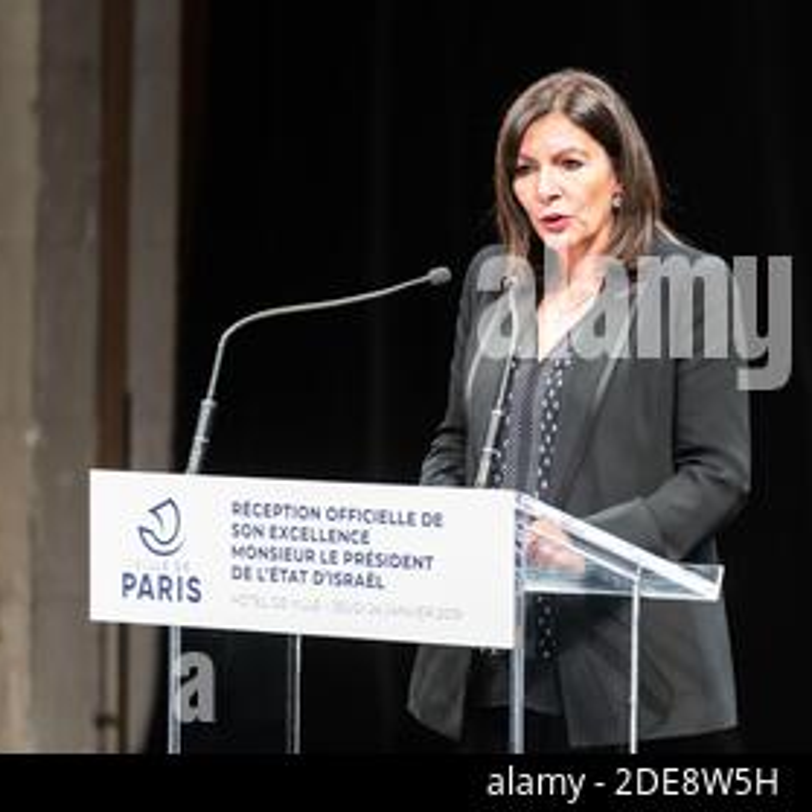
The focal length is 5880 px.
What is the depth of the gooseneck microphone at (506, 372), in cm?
841.3
